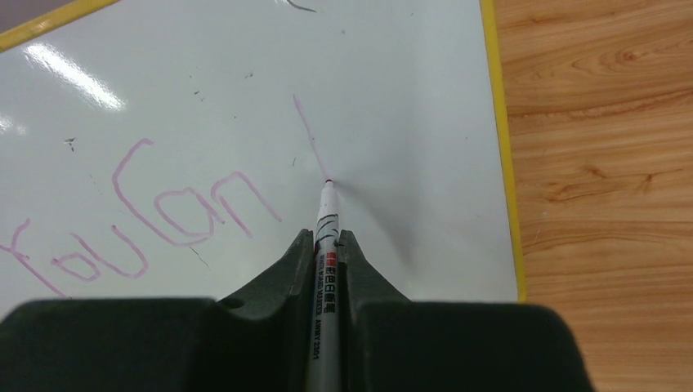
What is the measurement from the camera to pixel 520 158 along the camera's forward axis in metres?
0.324

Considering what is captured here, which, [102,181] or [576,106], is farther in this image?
[576,106]

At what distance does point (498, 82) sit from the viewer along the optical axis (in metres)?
0.160

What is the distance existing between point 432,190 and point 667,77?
11.59 inches

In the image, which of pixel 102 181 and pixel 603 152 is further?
pixel 603 152

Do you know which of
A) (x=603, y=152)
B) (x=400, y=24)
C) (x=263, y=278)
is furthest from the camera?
(x=603, y=152)

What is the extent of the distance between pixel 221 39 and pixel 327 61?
4.7 centimetres

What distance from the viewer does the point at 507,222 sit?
0.658 feet

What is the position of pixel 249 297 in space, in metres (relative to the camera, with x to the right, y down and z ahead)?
(-0.021, 0.023, 0.078)

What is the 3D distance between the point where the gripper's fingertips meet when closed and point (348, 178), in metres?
0.046

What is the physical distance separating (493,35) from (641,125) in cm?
25.4

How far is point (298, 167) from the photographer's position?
18.2 cm

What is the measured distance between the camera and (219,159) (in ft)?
0.589

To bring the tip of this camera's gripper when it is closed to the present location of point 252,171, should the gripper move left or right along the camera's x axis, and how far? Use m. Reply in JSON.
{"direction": "left", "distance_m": 0.042}

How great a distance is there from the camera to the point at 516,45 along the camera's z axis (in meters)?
0.362

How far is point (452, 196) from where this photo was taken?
190mm

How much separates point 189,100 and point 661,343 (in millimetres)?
356

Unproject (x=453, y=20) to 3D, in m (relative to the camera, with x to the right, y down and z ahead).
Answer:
(0.046, -0.074, 0.147)

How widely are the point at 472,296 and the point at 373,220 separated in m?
0.092

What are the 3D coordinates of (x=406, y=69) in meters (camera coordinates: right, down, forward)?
(0.028, -0.056, 0.157)

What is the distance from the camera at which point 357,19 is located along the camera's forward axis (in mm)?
147

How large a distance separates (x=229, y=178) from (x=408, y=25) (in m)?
0.114

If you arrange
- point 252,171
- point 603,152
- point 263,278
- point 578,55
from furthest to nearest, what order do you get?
point 578,55 → point 603,152 → point 252,171 → point 263,278

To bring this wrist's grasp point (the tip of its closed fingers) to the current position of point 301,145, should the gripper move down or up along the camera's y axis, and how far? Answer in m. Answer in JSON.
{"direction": "up", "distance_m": 0.044}

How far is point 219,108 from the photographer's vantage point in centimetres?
16.6

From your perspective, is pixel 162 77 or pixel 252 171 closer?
pixel 162 77

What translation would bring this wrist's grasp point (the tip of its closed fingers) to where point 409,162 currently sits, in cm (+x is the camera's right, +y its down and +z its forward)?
(4.0, -3.6, 3.1)
